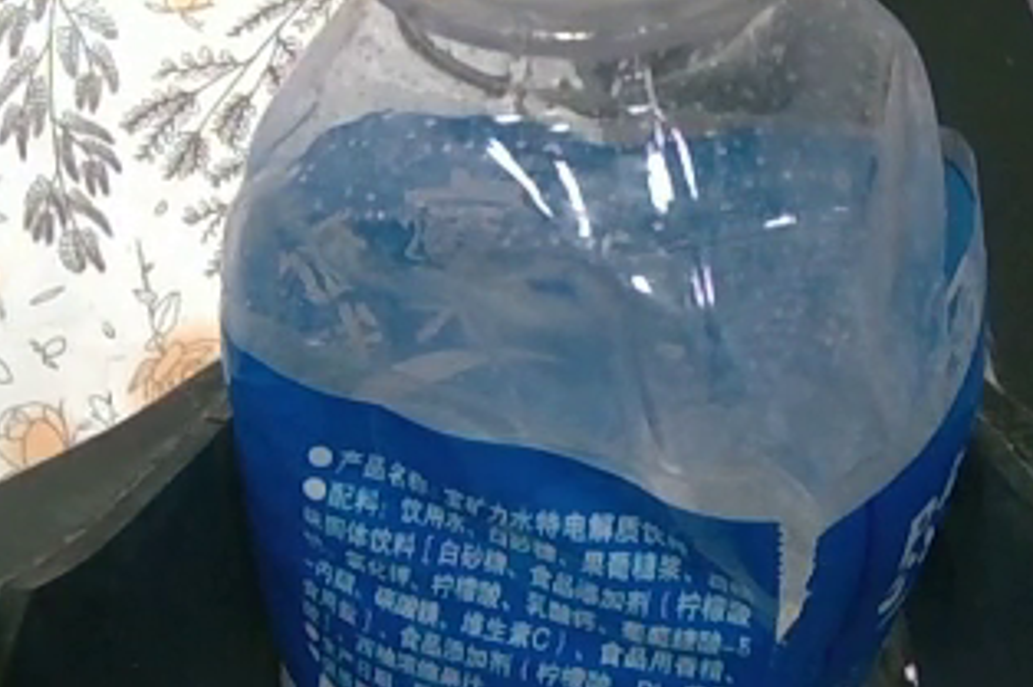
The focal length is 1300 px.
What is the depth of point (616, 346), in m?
0.089
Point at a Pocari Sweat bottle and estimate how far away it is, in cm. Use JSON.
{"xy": [610, 258], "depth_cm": 8.7}
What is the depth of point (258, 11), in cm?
37.3
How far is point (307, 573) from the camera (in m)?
0.104
